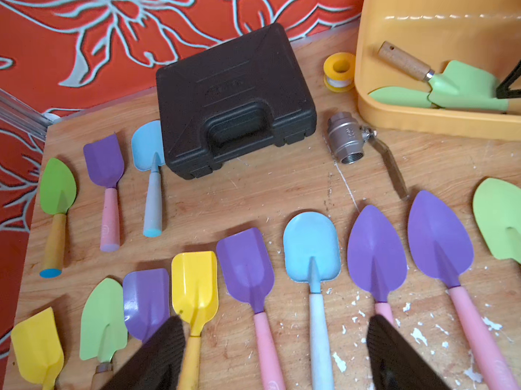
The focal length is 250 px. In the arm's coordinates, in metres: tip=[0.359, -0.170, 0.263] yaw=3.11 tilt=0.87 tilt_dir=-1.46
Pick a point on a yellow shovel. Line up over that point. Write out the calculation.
Yellow shovel: at (193, 267)
Going straight down, the gripper lands at: (304, 306)
Offset right in the image ≈ -0.153 m
Offset up in the image ≈ 0.047 m
Image right, in the arm's axes = (cos(yaw), sin(yaw)) = (cos(3.11), sin(3.11)) = (-1.000, 0.032)
Image up, in the arm's axes = (-sin(yaw), cos(yaw)) = (-0.032, -1.000)
Move = offset right × image right + offset up × image up = -0.153 × (-1.000, 0.032) + 0.047 × (-0.032, -1.000) = (0.151, -0.052) m
New position = tip + move = (0.359, -0.170) + (0.151, -0.052) = (0.510, -0.222) m
Distance to move = √(0.151² + (-0.052)²) = 0.160 m
Already lined up (within 0.02 m)? 0.160 ≥ 0.02, so no
